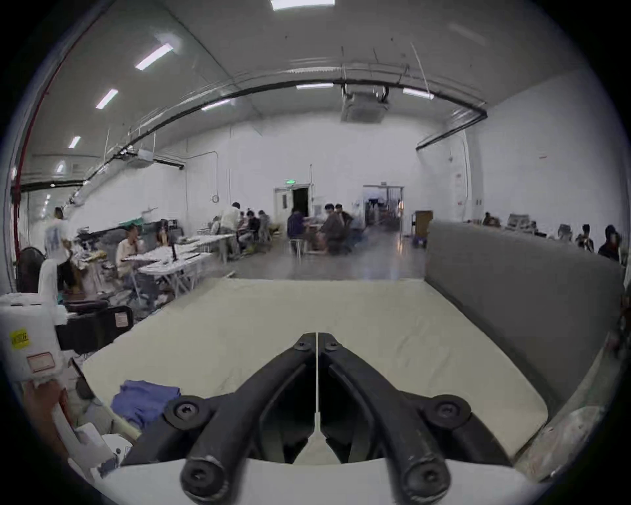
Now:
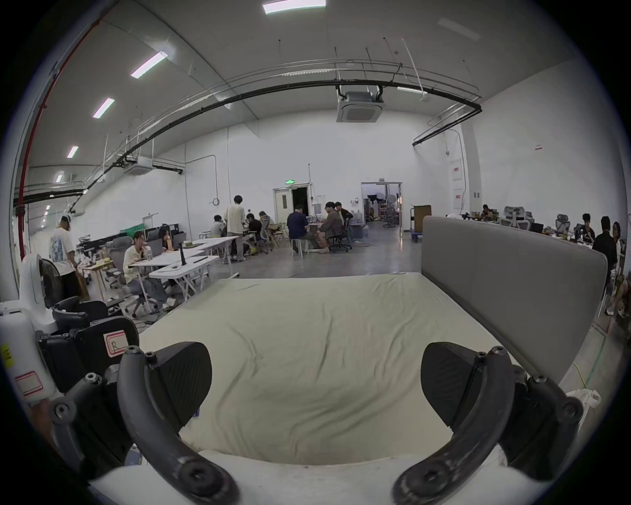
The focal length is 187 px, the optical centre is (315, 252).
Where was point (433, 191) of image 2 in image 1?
[435, 197]
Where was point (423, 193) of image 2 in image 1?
[425, 198]
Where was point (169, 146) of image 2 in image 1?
[170, 141]
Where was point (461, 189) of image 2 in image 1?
[464, 196]
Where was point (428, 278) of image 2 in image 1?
[432, 286]
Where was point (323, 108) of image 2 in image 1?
[328, 107]
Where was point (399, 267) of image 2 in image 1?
[398, 272]
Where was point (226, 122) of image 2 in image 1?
[230, 118]
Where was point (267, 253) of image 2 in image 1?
[265, 253]
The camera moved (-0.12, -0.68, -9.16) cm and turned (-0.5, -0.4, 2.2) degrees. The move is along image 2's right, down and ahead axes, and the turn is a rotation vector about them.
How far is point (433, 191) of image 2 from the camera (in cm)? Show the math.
Match in image 1: (435, 197)
Lens distortion: too large to triangulate
Estimated depth ≈ 664.6 cm
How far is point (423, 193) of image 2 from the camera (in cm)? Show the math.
Match in image 1: (425, 198)
Lens distortion: too large to triangulate
Estimated depth ≈ 671.9 cm
